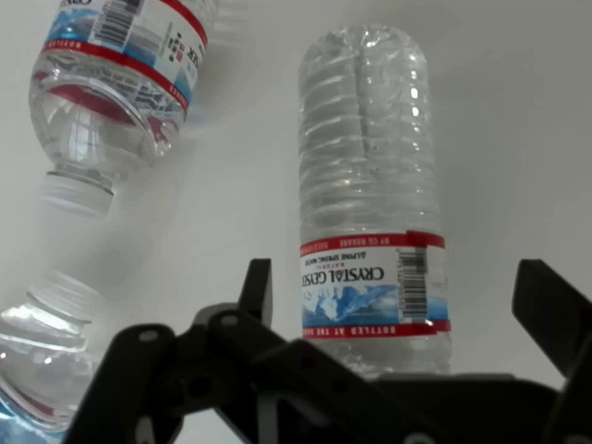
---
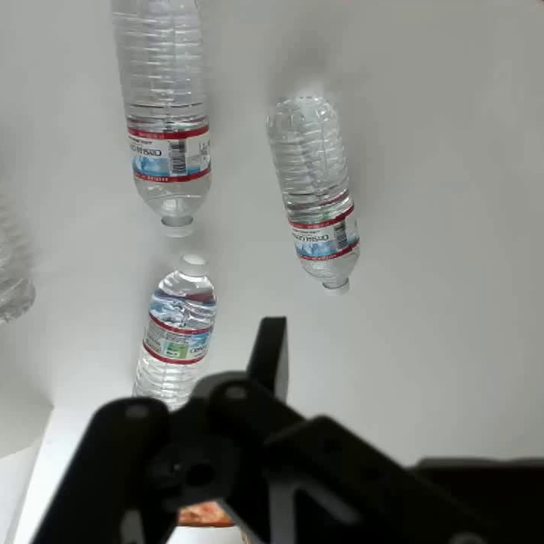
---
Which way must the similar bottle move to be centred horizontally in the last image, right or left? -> right
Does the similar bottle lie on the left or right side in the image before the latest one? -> left
